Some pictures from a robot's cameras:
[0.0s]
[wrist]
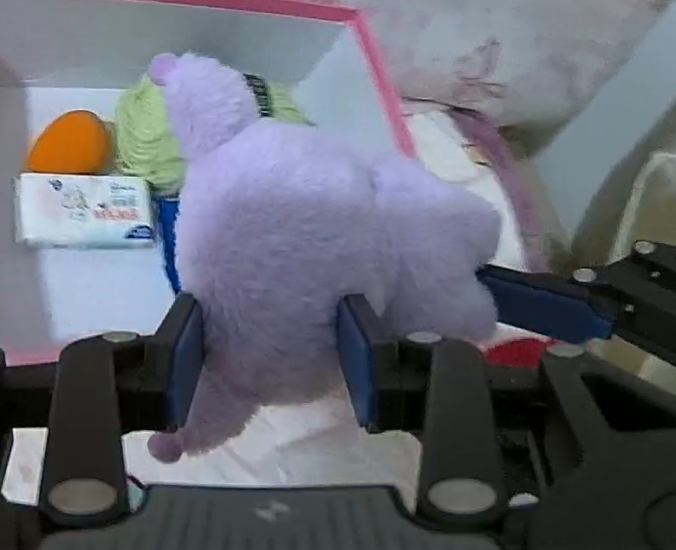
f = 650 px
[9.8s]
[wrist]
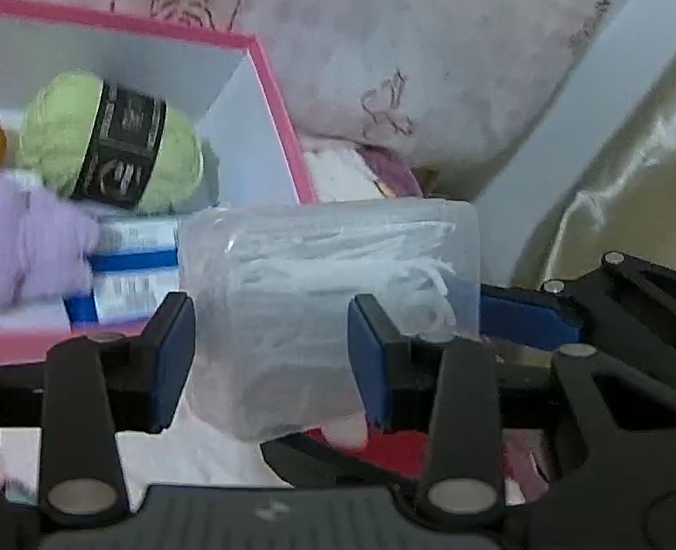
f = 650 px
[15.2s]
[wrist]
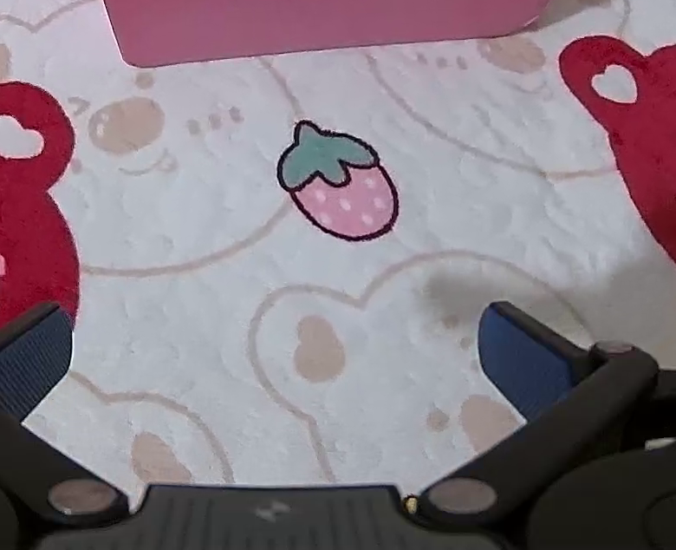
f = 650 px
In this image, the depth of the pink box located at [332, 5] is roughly 36.7 cm.
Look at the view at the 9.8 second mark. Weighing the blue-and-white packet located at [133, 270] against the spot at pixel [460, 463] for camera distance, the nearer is the spot at pixel [460, 463].
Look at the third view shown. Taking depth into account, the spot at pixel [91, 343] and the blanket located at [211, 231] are 9.7 cm apart.
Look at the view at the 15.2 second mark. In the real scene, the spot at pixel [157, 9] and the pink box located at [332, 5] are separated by 10.6 cm, point to point.
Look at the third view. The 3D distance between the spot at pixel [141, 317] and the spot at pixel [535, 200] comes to 25.8 cm.
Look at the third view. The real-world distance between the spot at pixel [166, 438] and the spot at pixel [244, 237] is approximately 12.7 cm.
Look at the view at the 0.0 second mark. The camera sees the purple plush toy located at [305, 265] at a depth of 14.6 cm.
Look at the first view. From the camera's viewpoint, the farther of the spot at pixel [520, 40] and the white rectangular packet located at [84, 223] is the spot at pixel [520, 40].
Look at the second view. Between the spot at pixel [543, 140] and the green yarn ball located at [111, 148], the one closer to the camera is the green yarn ball located at [111, 148].
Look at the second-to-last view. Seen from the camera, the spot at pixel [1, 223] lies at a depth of 31.1 cm.
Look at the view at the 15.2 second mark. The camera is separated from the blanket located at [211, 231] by 38.0 cm.
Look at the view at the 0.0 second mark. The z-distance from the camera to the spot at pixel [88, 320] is 36.3 cm.
